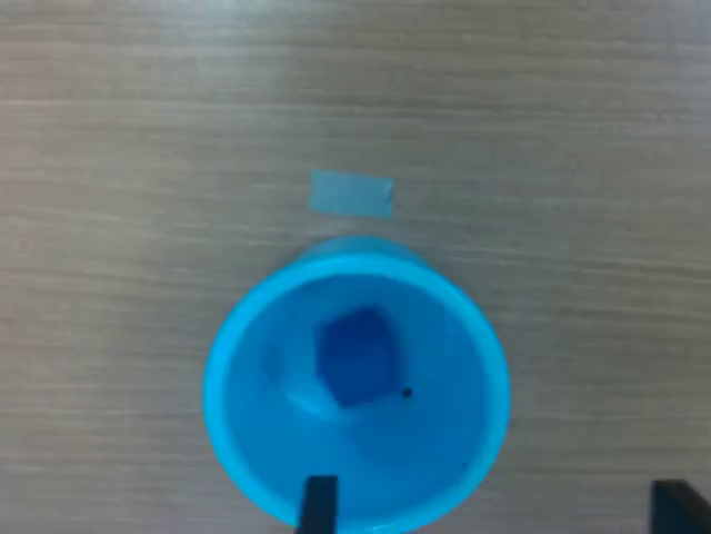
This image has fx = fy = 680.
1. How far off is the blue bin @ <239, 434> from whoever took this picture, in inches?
around 9.2 in
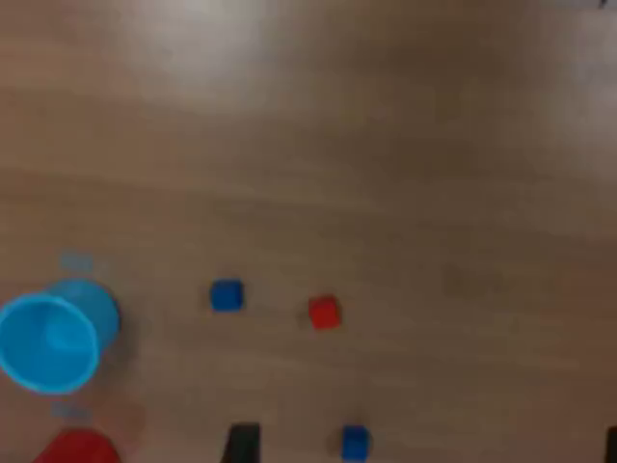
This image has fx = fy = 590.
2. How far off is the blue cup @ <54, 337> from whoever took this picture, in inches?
around 23.9 in
